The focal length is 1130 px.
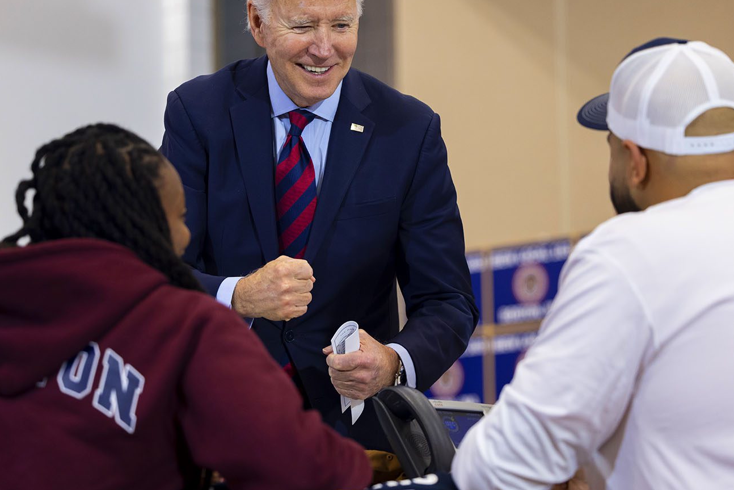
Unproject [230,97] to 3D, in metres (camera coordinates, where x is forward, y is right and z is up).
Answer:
(2.33, -0.28, 0.30)

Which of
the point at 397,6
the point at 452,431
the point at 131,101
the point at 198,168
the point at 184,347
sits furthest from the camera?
the point at 397,6

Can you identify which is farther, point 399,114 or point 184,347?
point 399,114

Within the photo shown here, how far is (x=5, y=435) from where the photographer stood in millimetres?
1300

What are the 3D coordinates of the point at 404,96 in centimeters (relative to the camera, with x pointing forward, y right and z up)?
(240, 8, 31)

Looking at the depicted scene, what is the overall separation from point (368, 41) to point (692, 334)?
7.87 meters

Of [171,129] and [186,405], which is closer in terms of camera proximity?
[186,405]

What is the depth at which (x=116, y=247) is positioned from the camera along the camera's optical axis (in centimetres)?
136

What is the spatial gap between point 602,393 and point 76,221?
0.69m

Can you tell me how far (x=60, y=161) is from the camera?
1.46 m

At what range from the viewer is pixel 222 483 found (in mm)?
1431

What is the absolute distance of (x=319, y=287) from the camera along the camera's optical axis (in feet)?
7.18

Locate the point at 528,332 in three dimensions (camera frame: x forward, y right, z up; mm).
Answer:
(6481, 921, -497)

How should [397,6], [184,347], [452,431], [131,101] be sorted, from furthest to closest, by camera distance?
[397,6] → [131,101] → [452,431] → [184,347]

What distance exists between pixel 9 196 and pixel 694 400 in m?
4.79

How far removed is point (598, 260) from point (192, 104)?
3.78 feet

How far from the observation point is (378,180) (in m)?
2.25

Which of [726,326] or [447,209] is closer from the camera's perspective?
[726,326]

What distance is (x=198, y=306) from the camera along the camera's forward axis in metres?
1.34

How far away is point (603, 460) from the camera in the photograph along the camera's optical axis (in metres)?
1.46

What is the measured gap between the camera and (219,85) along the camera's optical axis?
2.36m

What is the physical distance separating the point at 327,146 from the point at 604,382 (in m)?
1.06

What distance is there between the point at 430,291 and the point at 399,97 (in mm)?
427
